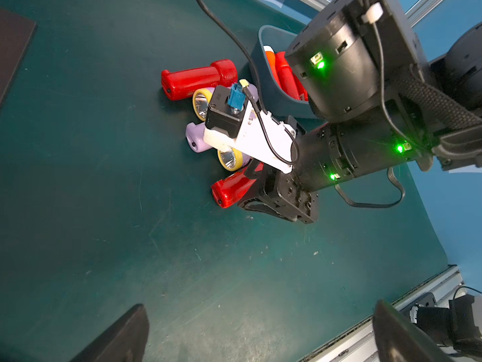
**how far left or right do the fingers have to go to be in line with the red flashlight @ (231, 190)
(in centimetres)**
Left 4.0 centimeters.

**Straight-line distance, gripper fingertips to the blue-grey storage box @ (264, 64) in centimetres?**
Approximately 38.4 centimeters.

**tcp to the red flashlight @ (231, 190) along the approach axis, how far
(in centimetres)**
Approximately 19.8 centimeters.

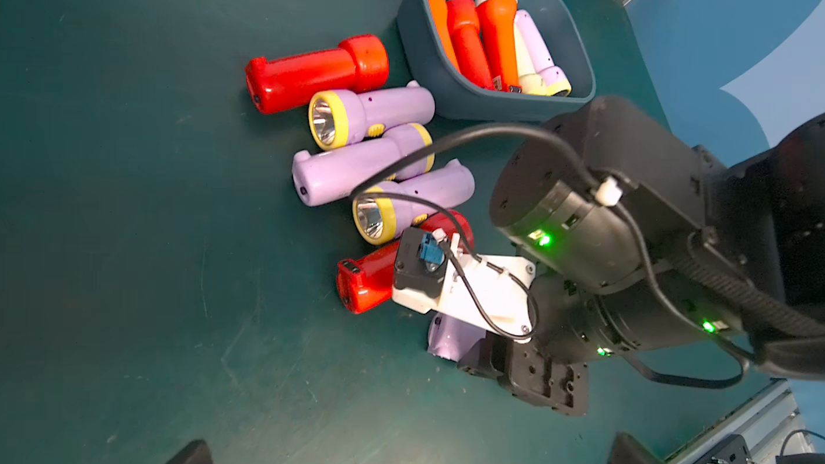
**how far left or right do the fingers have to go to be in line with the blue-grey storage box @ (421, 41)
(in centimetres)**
Right 1.0 centimeters.

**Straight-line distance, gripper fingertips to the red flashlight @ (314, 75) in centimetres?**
Approximately 28.5 centimeters.

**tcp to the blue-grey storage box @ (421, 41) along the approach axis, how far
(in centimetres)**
Approximately 35.5 centimeters.

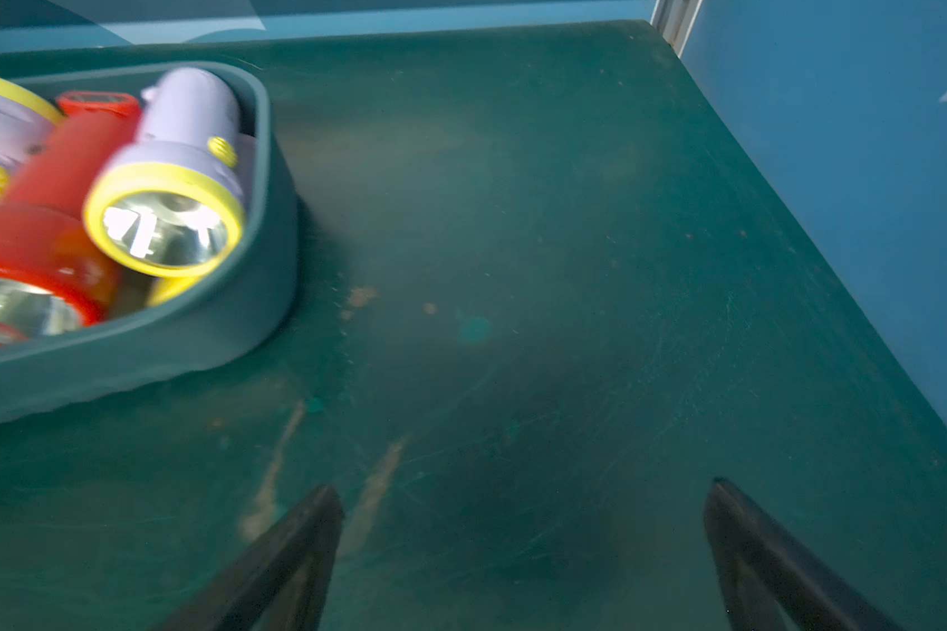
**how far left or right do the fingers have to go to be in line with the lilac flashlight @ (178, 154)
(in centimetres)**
Left 13.8 centimeters.

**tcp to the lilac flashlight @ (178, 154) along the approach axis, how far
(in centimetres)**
Approximately 10.1 centimeters.

